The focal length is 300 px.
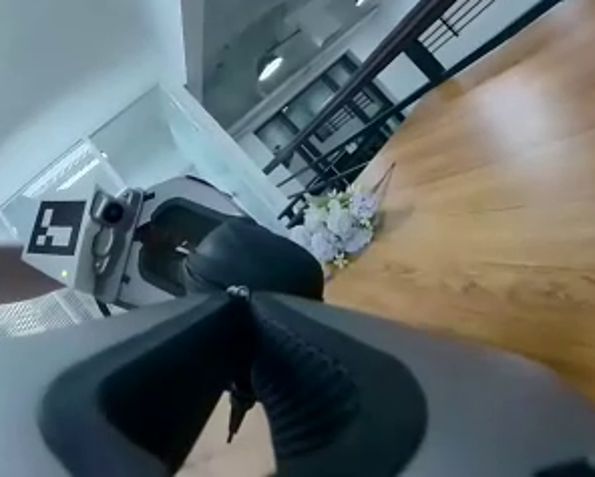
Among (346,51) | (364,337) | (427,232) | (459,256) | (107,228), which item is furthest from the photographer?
(346,51)

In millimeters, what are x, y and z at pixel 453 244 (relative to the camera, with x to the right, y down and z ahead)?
(163, 12, 320)

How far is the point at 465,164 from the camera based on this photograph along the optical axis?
1.343 ft

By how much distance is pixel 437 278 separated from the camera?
305mm

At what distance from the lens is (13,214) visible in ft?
6.82

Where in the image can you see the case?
[250, 260]

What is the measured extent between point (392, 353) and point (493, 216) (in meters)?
0.28

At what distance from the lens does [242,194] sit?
290.7cm

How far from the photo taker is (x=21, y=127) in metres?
1.97

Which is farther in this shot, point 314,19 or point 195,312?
point 314,19

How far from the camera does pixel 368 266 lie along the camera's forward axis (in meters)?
0.43

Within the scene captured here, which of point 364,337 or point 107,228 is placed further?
point 107,228

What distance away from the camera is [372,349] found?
79mm

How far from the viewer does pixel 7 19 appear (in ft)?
4.25

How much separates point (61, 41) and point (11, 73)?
568mm

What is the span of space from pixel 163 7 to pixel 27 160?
1.88m

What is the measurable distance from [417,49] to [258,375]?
110.1cm

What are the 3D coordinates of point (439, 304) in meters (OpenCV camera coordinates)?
(0.126, 0.063, 0.278)
